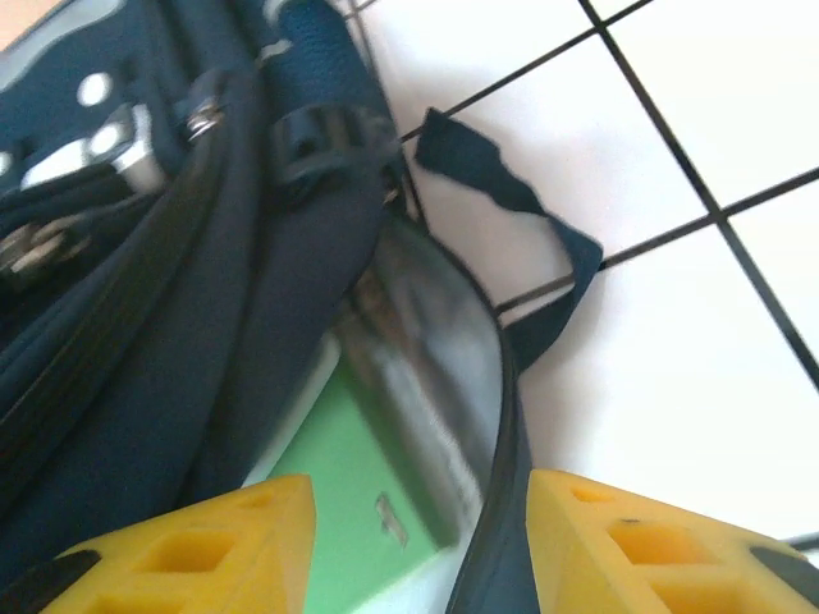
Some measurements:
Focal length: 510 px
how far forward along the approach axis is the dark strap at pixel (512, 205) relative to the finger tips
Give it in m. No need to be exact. Around 0.14 m forward.
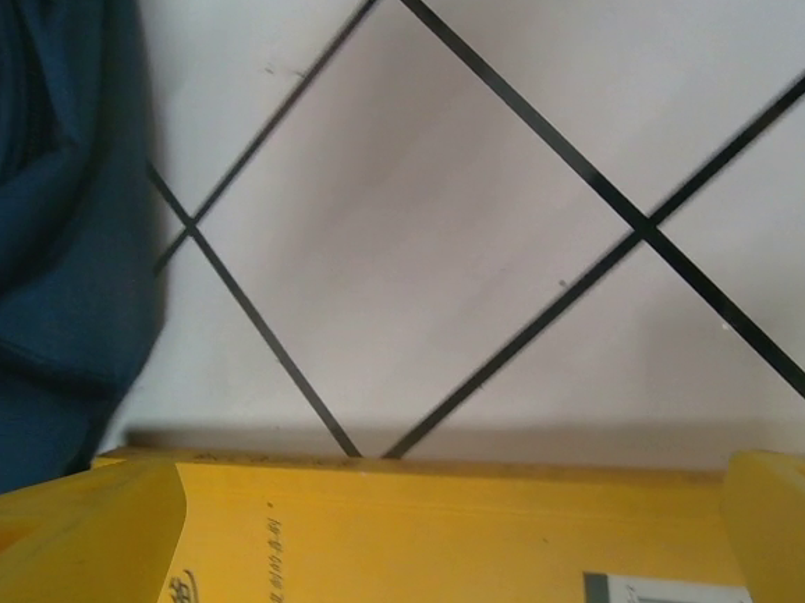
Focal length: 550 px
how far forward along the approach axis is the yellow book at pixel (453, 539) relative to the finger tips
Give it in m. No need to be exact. Around 0.02 m forward.
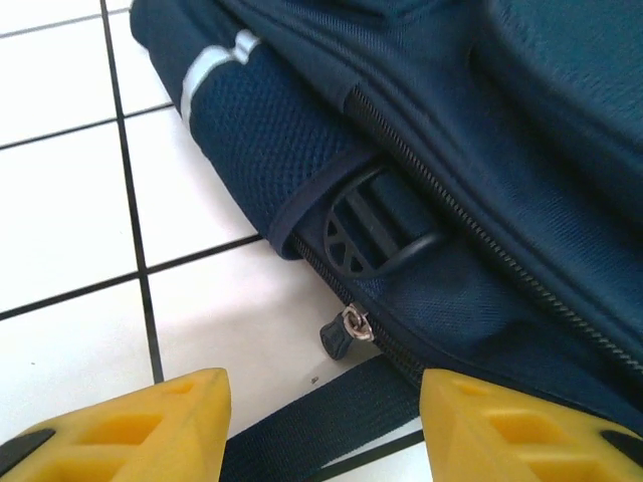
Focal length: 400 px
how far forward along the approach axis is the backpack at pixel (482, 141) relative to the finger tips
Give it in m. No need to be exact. Around 0.04 m forward.
